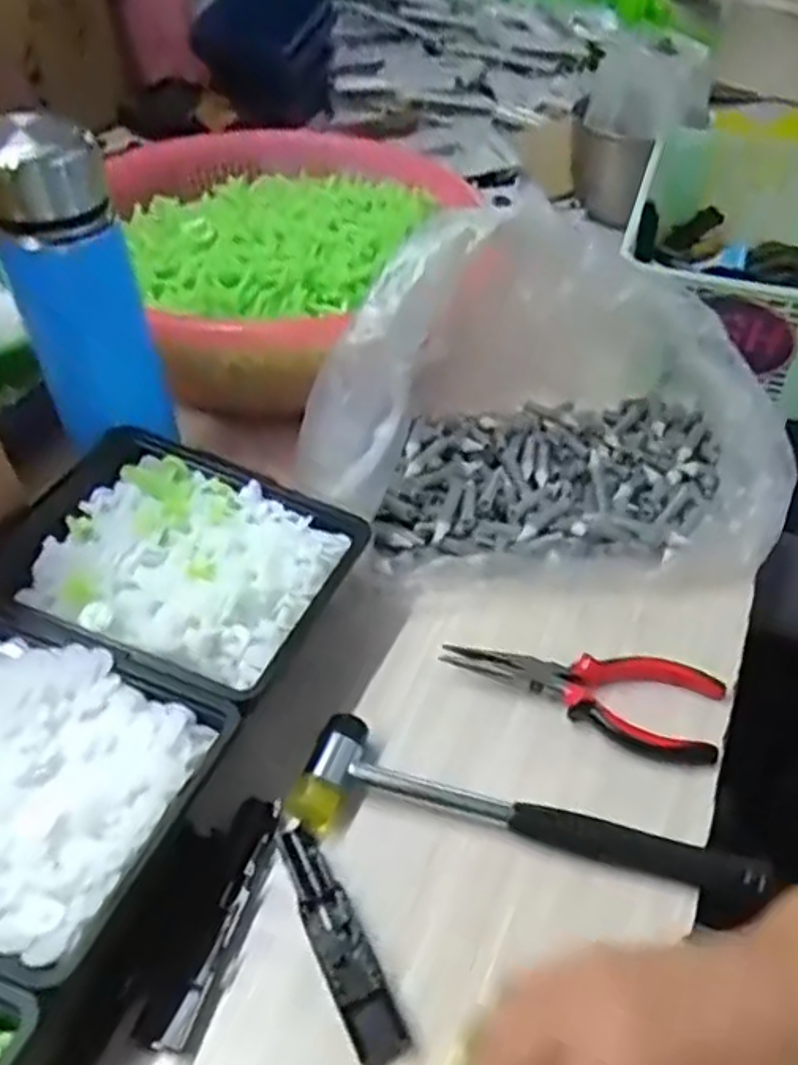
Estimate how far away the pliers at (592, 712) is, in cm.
50.6
